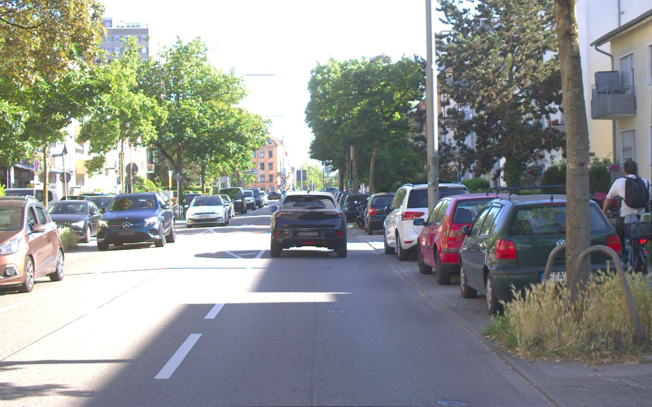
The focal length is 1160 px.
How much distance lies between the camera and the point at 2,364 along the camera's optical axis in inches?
409

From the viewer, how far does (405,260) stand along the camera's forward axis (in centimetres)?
2609

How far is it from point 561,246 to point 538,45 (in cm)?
3531

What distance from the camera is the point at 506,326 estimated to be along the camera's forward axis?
11.7 meters

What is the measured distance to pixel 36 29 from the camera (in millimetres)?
29566

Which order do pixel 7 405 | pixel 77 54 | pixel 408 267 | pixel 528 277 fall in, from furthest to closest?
pixel 77 54, pixel 408 267, pixel 528 277, pixel 7 405

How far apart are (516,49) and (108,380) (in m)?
41.4

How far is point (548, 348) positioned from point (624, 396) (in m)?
2.11

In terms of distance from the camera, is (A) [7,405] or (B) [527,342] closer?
(A) [7,405]

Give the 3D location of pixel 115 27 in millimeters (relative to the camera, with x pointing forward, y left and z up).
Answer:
(29583, 5302, 4339)

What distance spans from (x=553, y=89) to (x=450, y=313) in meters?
32.0

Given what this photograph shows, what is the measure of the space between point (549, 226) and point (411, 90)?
3529 cm

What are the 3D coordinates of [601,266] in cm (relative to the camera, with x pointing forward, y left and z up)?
(1099, -262, -63)

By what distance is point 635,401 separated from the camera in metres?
8.42

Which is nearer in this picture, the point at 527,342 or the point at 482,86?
the point at 527,342

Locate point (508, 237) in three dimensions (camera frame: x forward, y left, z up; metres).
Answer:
(13.36, -2.12, -0.43)

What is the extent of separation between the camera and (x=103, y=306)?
51.7 feet

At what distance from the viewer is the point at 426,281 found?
19869mm

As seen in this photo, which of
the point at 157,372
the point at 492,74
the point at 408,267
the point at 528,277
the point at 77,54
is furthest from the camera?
the point at 492,74

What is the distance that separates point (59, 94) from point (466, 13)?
780 inches

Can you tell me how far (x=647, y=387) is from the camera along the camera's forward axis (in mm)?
8937

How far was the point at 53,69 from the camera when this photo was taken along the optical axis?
30.8 m

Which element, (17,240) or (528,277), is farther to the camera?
(17,240)
